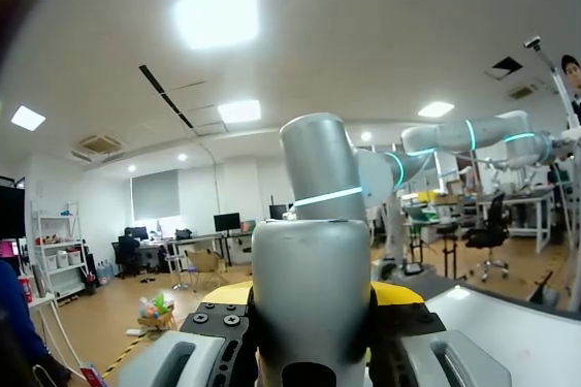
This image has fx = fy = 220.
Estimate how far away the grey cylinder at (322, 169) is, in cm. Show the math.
True size ≈ 8.8 cm
Edge pixels: (289, 176), (355, 163)
Size in the image = sqrt((355 - 289)^2 + (176 - 163)^2) = 67 px
Depth = focal length * true size / size in the image = 220 * 8.8 / 67 = 28.9 cm
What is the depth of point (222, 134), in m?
3.593
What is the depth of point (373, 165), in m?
0.352
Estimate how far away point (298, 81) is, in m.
2.493
